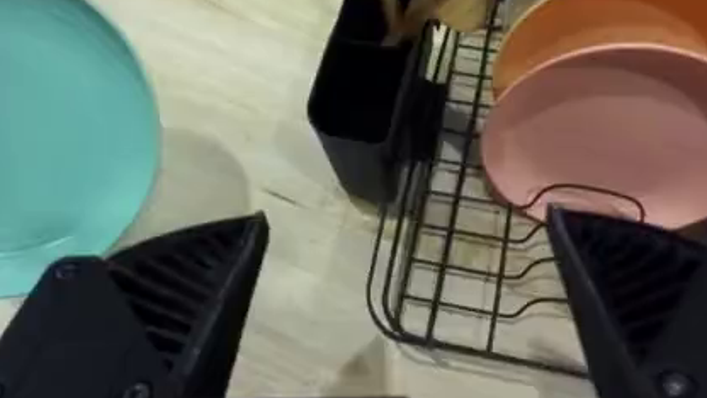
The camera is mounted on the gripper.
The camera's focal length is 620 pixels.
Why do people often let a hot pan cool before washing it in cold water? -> A sudden change in temperature can warp the pan.
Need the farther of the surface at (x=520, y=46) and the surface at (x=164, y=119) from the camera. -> That would be the surface at (x=164, y=119).
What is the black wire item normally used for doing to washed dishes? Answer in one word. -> Drying
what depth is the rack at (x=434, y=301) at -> About 17 in from the camera.
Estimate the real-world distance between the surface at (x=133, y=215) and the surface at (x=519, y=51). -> About 10 in apart.
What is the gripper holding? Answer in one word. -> Nothing
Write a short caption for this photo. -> Gripper above a kitchen work surface
